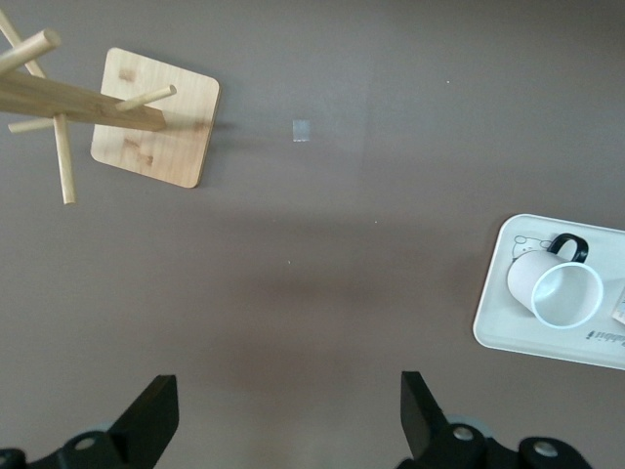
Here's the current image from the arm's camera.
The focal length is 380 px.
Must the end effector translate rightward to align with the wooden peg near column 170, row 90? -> no
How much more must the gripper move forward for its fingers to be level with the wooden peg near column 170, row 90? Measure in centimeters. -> Looks like 23.3 centimetres.
